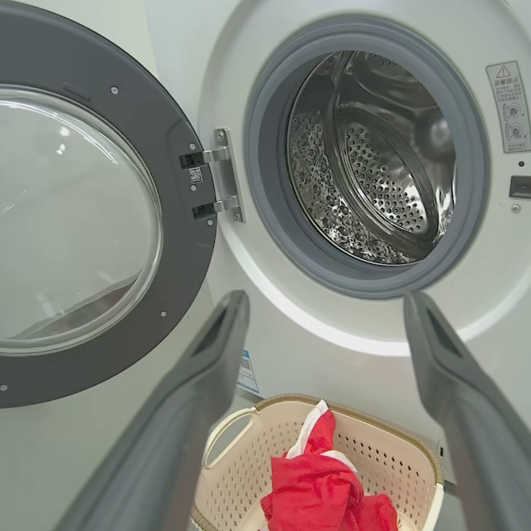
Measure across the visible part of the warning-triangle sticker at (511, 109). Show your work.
Actual span ≈ 7.9 cm
Edges: (501, 63), (521, 152)
Span in the image = sqrt((521 - 501)^2 + (152 - 63)^2) = 91 px
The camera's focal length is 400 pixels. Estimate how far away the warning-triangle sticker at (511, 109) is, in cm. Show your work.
Depth = focal length * actual span / span in the image = 400 * 7.9 / 91 = 34.7 cm
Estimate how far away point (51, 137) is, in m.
0.394
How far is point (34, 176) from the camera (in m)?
0.396
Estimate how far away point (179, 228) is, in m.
0.527
